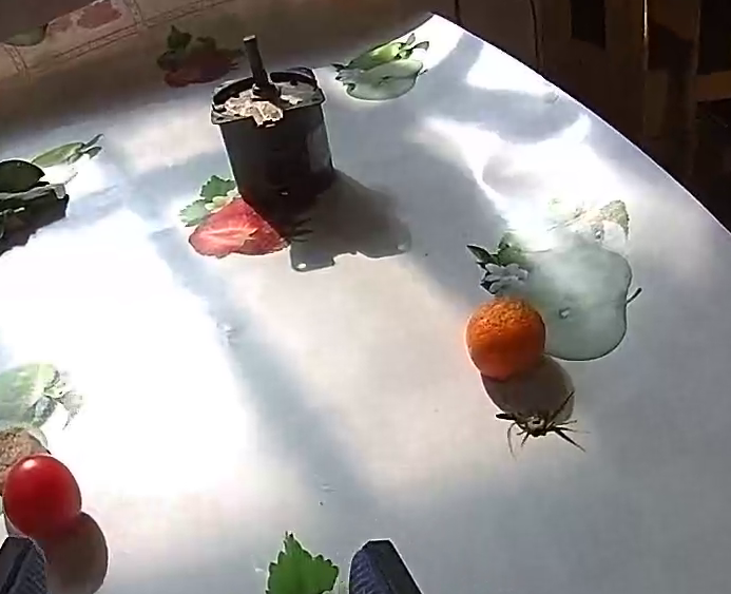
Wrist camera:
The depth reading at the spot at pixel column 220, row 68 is 20.7 inches.
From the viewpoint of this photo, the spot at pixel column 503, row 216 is 12.7 inches away.
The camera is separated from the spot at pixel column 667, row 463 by 8.2 inches.
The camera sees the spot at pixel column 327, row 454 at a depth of 9.1 inches.
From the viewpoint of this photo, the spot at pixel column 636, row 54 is 44.2 inches away.
